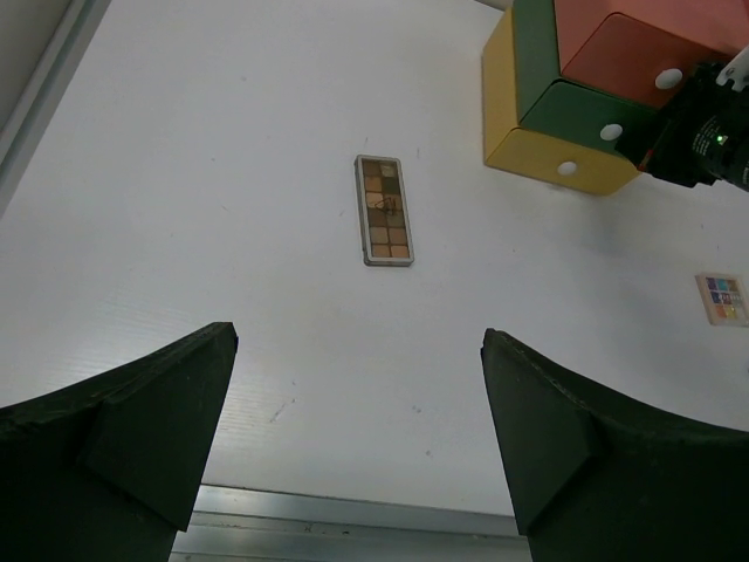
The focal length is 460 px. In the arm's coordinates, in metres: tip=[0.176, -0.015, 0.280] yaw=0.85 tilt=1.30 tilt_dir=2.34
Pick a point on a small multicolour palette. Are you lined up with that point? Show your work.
Small multicolour palette: pixel (383, 211)
Spot straight below the gripper: (270, 426)
Offset right in the picture ≈ 0.096 m
Offset up in the picture ≈ 0.225 m
Picture right, in the arm's axes = (cos(yaw), sin(yaw)) = (cos(0.85), sin(0.85)) = (0.660, 0.751)
Picture up, in the arm's axes = (-sin(yaw), cos(yaw)) = (-0.751, 0.660)
Move = offset right * picture right + offset up * picture up = 0.096 * (0.660, 0.751) + 0.225 * (-0.751, 0.660) = (-0.106, 0.221) m
New position = tip + move = (0.176, -0.015) + (-0.106, 0.221) = (0.070, 0.206) m
Length of the move = sqrt((-0.106)^2 + 0.221^2) = 0.245 m
Lined up (within 0.02 m)? 0.245 >= 0.02, so no
